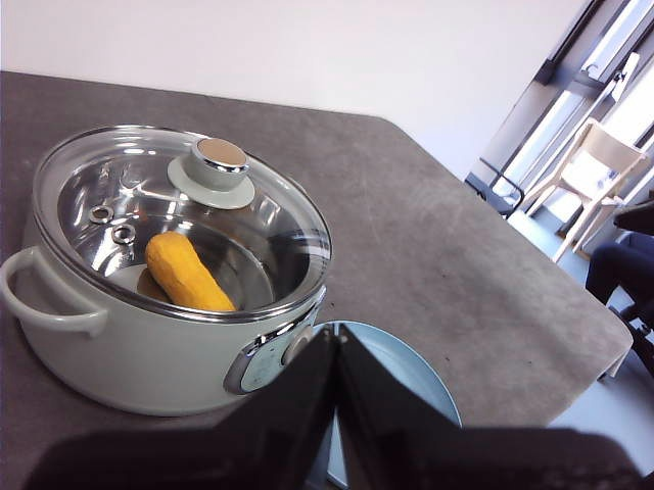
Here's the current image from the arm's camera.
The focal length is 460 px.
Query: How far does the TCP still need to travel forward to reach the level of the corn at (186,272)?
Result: Estimated 24.3 centimetres.
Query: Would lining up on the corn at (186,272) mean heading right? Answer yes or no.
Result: no
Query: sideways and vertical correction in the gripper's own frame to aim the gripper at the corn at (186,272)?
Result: Go 12.4 centimetres to the left and 8.6 centimetres down.
